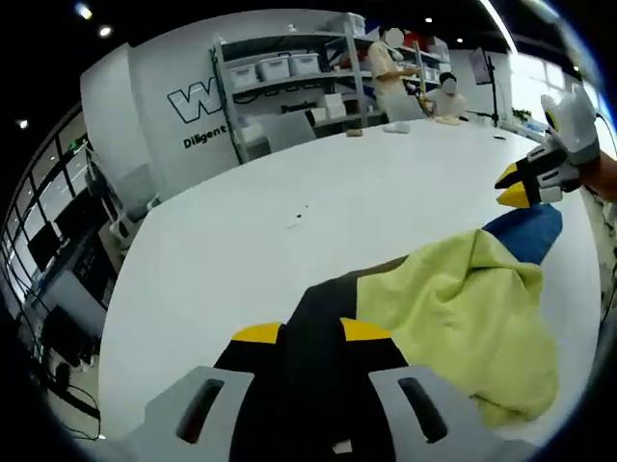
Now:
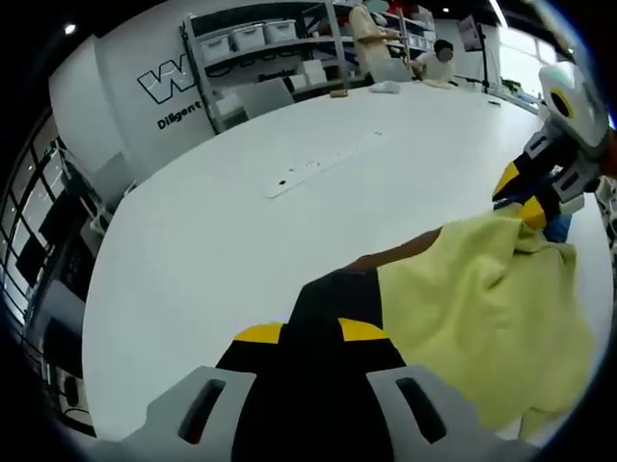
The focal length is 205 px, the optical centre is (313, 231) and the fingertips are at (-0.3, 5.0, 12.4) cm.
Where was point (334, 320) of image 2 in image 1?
[333, 320]
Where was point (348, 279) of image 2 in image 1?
[338, 286]
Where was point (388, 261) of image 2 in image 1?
[368, 274]
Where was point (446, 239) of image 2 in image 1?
[413, 257]
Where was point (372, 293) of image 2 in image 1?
[353, 298]
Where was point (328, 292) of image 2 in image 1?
[324, 295]
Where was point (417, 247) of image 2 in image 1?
[395, 264]
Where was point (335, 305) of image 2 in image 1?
[328, 307]
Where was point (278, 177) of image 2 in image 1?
[295, 210]
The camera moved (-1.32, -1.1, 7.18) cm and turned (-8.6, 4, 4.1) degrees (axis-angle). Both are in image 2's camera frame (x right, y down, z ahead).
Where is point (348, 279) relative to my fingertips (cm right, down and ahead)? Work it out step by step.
Same point in image 1: (338, 286)
Lens distortion: small
Corrected for the turn = (338, 286) rotated by (8.6, -4, -4.1) degrees = (326, 252)
Disparity in y = 252 - 279 = -27 px
Pixels from centre = 252 - 231 = 21 px
Depth = (focal length · move down - pixels from centre · move ahead) / disparity = (205 · (-1.1) - 21 · 7.18) / (-27) = (-225.5 - 150.78) / (-27) = -376.28 / (-27) = 13.9 cm
Right of the camera ≈ 2.5 cm
Down from the camera ≈ 3.4 cm
From the fingertips = (right, down, depth) - fingertips = (2.5, 3.4, 13.9) - (-0.3, 5.0, 12.4) = (2.8, -1.6, 1.5) cm
Would closing now pinch that exact spot? no
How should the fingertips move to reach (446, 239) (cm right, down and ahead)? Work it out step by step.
Same point in image 1: (413, 257)
Lens distortion: too large to triangulate
Depth by eye ≈ 13.6 cm
Right of the camera ≈ 10.5 cm
Down from the camera ≈ 0.6 cm
From the fingertips = (right, down, depth) - fingertips = (10.5, 0.6, 13.6) - (-0.3, 5.0, 12.4) = (10.8, -4.4, 1.2) cm
Would closing now pinch that exact spot? no
